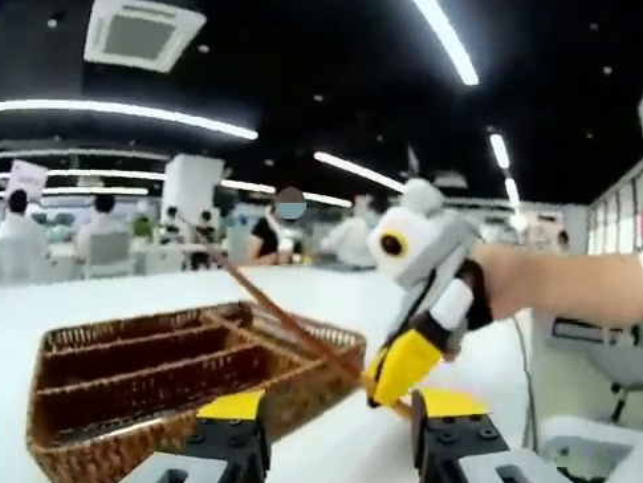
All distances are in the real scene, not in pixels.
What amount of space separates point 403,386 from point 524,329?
50.4cm

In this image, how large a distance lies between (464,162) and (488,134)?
907 mm

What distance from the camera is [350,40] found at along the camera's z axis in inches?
80.31

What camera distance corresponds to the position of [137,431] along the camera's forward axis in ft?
0.359

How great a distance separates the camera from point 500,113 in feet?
8.914

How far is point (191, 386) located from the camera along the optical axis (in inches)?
8.58

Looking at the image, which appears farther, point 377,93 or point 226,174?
point 226,174

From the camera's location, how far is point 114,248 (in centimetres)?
162.4

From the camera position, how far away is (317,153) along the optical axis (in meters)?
4.325

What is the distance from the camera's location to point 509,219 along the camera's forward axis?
159.26 inches

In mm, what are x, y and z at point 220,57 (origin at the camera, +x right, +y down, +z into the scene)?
(-940, -1752, 2100)

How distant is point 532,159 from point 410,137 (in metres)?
2.175

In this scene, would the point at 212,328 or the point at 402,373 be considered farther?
the point at 212,328

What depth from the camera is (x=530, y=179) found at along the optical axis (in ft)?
12.832

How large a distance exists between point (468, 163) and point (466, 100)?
167.2 cm

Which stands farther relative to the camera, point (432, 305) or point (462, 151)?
point (462, 151)

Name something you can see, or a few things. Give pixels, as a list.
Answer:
- basket [90,458]

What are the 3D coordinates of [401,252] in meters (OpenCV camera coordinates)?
(0.068, 0.009, 0.234)
